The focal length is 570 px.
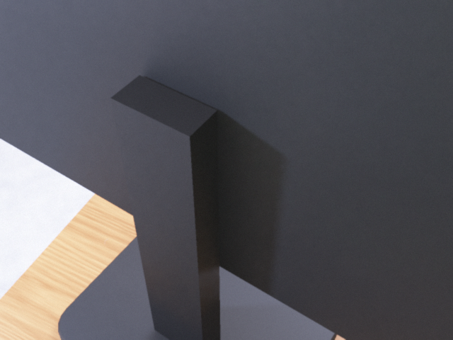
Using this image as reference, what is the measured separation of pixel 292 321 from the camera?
52.2cm

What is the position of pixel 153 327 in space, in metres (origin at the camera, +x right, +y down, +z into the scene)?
(-0.066, 0.142, 0.518)

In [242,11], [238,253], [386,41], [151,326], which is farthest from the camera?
[151,326]

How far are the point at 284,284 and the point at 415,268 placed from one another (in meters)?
0.11

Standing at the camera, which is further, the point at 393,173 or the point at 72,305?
the point at 72,305

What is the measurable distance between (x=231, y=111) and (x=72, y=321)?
1.011ft

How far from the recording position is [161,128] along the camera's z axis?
1.012 ft

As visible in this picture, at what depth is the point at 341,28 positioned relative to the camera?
23.5 cm

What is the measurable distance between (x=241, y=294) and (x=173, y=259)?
159 millimetres

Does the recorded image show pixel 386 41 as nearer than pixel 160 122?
Yes

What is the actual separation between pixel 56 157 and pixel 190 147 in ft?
0.68

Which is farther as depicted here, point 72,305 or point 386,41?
point 72,305

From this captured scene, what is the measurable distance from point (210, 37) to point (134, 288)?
0.33 metres

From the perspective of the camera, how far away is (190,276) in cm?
40.3

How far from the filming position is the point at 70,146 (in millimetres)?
446

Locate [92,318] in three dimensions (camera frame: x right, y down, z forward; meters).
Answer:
(-0.123, 0.136, 0.524)

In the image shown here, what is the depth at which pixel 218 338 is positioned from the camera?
1.641 ft

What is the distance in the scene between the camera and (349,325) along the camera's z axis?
373 millimetres

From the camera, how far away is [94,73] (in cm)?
36.2

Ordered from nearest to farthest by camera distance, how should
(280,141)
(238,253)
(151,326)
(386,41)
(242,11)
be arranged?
(386,41) → (242,11) → (280,141) → (238,253) → (151,326)

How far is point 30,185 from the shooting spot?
5.878 ft

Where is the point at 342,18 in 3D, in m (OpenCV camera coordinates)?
(0.047, -0.061, 0.231)

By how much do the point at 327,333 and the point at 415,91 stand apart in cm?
33.3
